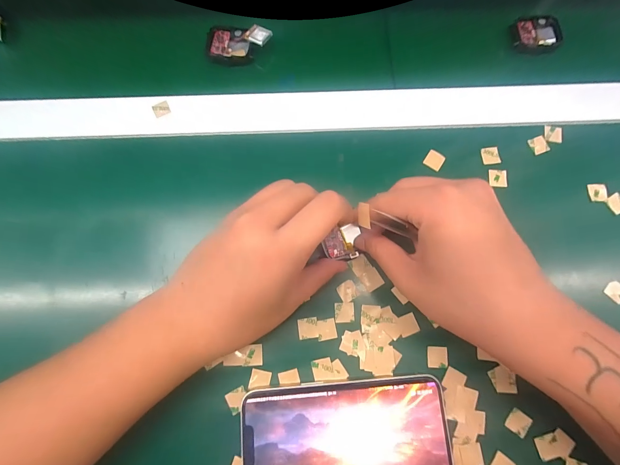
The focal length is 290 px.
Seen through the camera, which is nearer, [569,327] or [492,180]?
[569,327]

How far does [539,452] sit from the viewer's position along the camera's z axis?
211 millimetres

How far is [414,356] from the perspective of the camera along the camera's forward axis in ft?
0.737

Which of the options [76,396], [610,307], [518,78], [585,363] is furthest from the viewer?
[518,78]

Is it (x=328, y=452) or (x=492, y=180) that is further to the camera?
(x=492, y=180)

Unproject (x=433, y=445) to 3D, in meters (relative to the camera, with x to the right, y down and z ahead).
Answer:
(0.087, 0.150, 0.205)

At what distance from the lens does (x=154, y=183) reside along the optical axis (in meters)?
0.705

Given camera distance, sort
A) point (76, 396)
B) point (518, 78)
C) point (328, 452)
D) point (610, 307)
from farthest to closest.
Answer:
point (518, 78), point (610, 307), point (328, 452), point (76, 396)

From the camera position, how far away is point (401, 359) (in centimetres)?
22.3

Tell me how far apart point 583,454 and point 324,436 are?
0.188m

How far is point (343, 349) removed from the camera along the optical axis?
224 millimetres

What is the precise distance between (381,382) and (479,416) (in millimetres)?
77

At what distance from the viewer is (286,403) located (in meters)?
0.209

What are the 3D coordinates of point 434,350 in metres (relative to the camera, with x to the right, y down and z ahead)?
(0.097, 0.091, 0.226)

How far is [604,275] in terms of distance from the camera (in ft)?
0.787

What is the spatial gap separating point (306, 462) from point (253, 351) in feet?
0.268

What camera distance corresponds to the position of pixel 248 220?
0.165 meters

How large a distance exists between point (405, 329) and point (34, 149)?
0.592 metres

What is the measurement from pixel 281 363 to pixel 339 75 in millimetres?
1090

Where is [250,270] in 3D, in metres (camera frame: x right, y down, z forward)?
(-0.033, 0.021, 0.162)

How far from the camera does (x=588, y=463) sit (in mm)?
209

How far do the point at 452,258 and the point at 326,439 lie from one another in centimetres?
15.6
